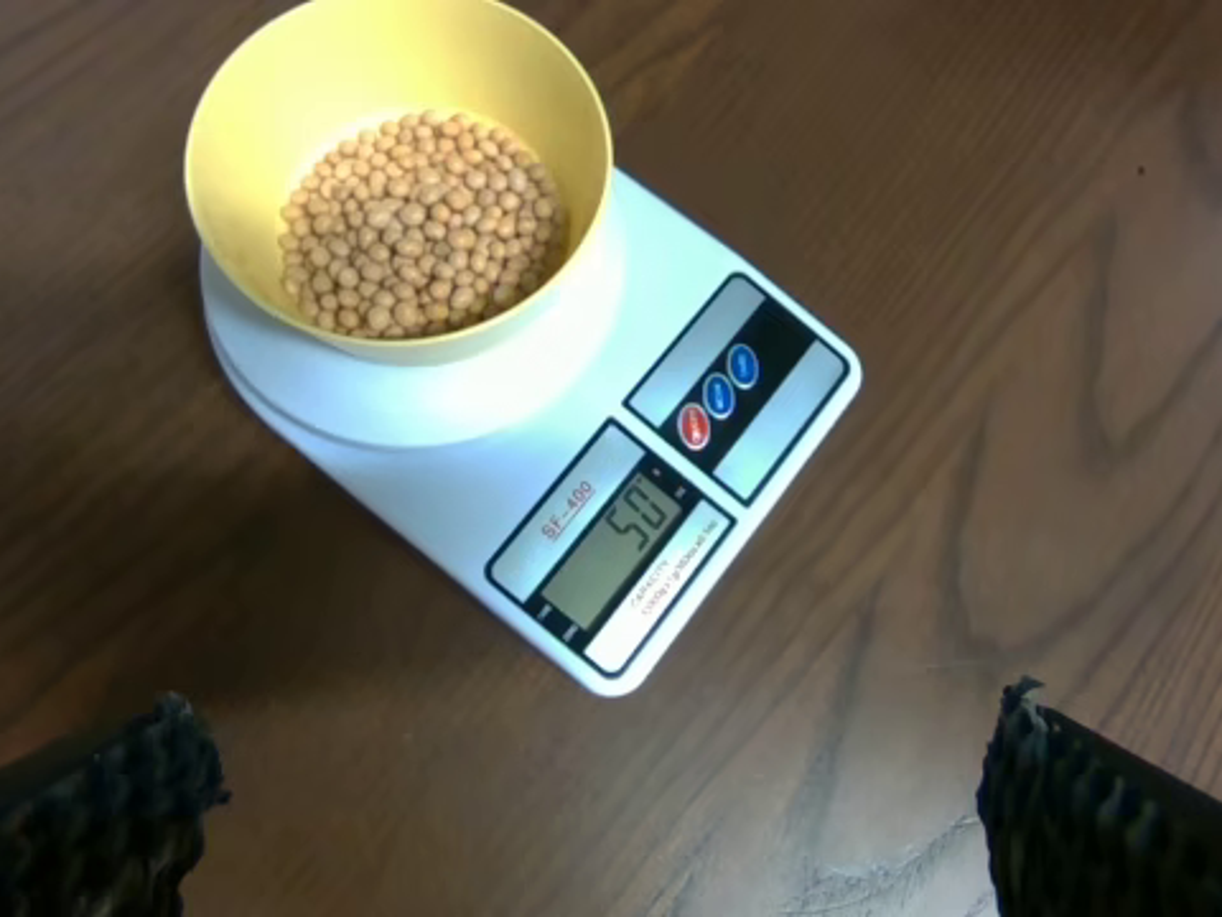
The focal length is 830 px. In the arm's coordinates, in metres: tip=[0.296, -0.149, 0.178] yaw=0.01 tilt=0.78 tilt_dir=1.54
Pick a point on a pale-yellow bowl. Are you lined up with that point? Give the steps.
Pale-yellow bowl: pixel (355, 62)
Going straight down, the gripper lands at: (575, 745)
Offset right in the image ≈ -0.076 m
Offset up in the image ≈ 0.205 m
Image right, in the arm's axes = (cos(yaw), sin(yaw)) = (cos(0.01), sin(0.01)) = (1.000, 0.010)
Image up, in the arm's axes = (-sin(yaw), cos(yaw)) = (-0.010, 1.000)
Move = offset right × image right + offset up × image up = -0.076 × (1.000, 0.010) + 0.205 × (-0.010, 1.000) = (-0.078, 0.204) m
Goal = tip + move = (0.296, -0.149) + (-0.078, 0.204) = (0.218, 0.055) m
Distance to move = √((-0.078)² + 0.204²) = 0.218 m
Lined up (within 0.02 m)? 0.218 ≥ 0.02, so no
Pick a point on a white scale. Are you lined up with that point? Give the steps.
White scale: pixel (576, 459)
Going straight down, the gripper lands at: (575, 745)
Offset right in the image ≈ -0.002 m
Offset up in the image ≈ 0.089 m
Image right, in the arm's axes = (cos(yaw), sin(yaw)) = (cos(0.01), sin(0.01)) = (1.000, 0.010)
Image up, in the arm's axes = (-sin(yaw), cos(yaw)) = (-0.010, 1.000)
Move = offset right × image right + offset up × image up = -0.002 × (1.000, 0.010) + 0.089 × (-0.010, 1.000) = (-0.003, 0.089) m
Goal = tip + move = (0.296, -0.149) + (-0.003, 0.089) = (0.293, -0.060) m
Distance to move = √((-0.003)² + 0.089²) = 0.089 m
Lined up (within 0.02 m)? 0.089 ≥ 0.02, so no
